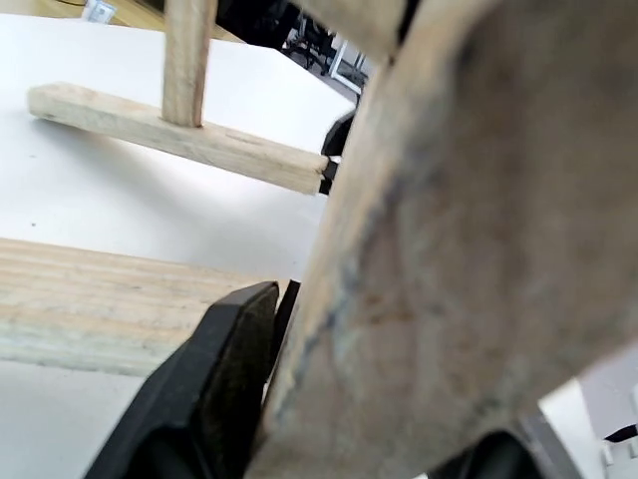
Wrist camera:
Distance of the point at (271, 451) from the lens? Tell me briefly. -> It's roughly 6.2 cm from the lens.
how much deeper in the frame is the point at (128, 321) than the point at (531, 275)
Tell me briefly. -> That's about 5.1 cm.
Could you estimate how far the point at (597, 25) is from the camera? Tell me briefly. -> 3.0 cm, roughly.
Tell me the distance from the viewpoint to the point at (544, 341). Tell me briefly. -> I'd say 4.5 cm.
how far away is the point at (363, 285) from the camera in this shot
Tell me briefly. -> Around 4.6 cm.
